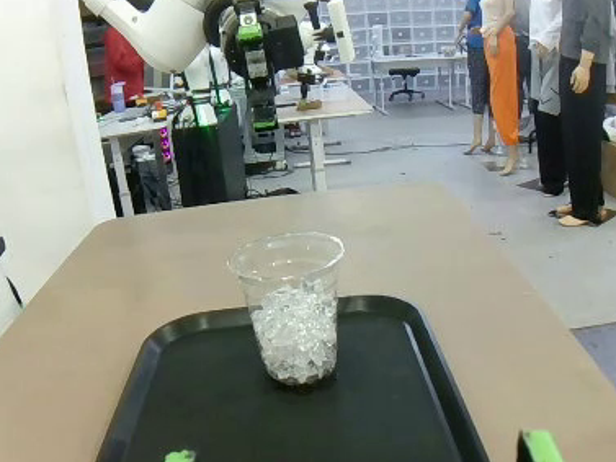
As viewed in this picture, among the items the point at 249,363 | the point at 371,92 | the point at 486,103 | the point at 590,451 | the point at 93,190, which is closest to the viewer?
the point at 590,451

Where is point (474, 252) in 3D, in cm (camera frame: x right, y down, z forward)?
(18.8, 2.3, 65.4)

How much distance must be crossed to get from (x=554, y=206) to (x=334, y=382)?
347.3 centimetres

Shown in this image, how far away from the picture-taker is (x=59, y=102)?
1.832m

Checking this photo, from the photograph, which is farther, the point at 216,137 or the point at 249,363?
the point at 216,137

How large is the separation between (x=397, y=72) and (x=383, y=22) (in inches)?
21.68

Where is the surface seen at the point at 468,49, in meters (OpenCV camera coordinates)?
(1.329, -1.522, 4.705)

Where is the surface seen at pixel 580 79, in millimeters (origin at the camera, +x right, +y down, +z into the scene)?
(1473, -839, 2938)

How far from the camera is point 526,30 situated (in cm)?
420.0

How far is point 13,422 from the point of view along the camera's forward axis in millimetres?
445

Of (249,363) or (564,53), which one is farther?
(564,53)

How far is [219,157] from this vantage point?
2.973m

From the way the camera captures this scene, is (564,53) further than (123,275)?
Yes

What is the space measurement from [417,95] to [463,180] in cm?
207.0

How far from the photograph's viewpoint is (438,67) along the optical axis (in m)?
5.996

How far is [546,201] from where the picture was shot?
3648 mm

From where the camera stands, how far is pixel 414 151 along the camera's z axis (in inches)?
205.81

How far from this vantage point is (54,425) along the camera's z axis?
0.437 metres

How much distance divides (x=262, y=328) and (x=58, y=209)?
1.732 meters

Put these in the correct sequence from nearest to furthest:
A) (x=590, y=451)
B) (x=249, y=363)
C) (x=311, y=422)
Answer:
(x=590, y=451), (x=311, y=422), (x=249, y=363)

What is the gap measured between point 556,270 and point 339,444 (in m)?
2.619

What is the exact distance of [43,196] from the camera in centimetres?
192.4

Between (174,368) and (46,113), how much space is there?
1.617 meters
